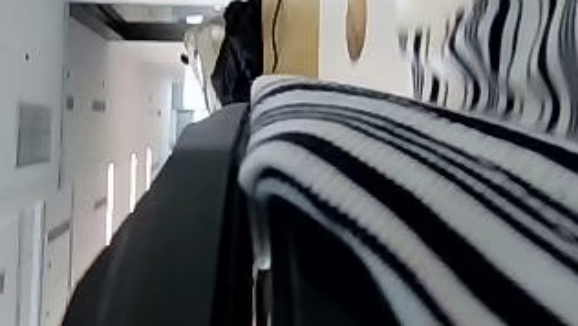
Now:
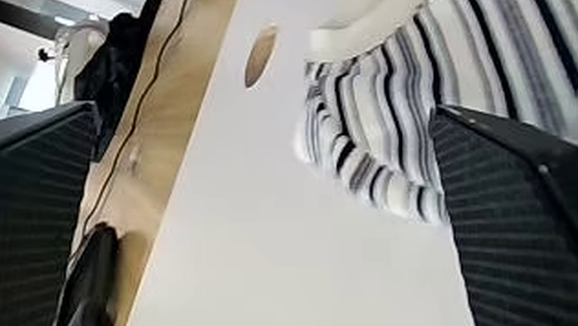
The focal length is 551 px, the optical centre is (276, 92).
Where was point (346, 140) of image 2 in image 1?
moved
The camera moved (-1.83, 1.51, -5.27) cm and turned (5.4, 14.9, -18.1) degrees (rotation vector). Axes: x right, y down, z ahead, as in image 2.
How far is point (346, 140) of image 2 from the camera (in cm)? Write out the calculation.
Same point in image 1: it moved, so can't triangulate
Estimated depth ≈ 18.1 cm
